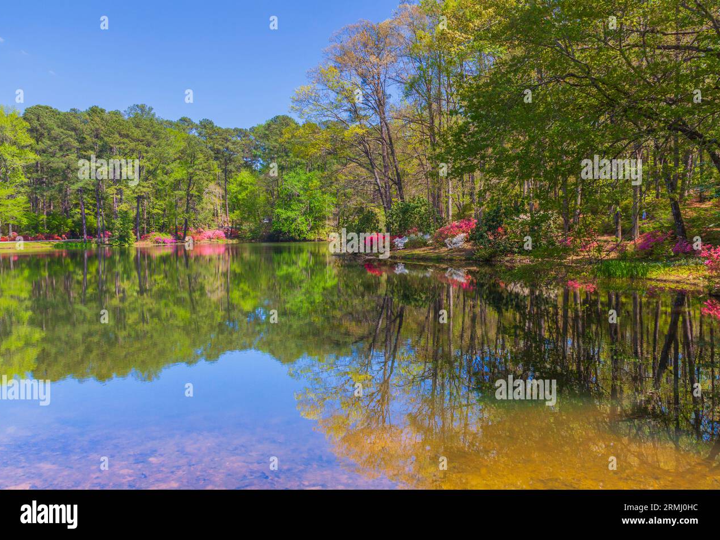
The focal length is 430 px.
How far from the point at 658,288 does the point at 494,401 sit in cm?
1201

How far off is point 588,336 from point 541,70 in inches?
346

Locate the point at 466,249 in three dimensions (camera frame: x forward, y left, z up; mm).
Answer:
(26308, -6477, 1217)

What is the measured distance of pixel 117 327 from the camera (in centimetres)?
1100

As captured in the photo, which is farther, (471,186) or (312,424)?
(471,186)

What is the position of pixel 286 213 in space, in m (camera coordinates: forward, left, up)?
(63.48, 10.74, 8.23)

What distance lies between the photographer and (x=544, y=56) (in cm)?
1022

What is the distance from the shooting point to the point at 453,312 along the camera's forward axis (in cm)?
1222

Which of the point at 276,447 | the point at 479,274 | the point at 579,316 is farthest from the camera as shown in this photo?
the point at 479,274

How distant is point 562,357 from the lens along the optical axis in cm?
793

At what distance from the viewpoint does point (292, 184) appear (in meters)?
63.3

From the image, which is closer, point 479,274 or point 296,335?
point 296,335

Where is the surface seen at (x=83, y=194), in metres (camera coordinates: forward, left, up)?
(56.81, 36.28, 9.89)

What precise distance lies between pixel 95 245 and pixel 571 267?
186 feet

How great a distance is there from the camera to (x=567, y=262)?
742 inches

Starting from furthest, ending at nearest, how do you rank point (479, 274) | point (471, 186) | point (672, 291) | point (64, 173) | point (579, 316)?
point (64, 173) > point (471, 186) > point (479, 274) > point (672, 291) > point (579, 316)

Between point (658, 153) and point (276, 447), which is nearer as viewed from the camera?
point (276, 447)

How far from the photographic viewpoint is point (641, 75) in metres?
8.79

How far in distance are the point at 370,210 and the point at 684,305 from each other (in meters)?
26.0

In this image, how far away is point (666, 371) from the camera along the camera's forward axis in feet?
22.7

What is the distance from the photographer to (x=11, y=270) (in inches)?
973

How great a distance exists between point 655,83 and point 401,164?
29387 mm
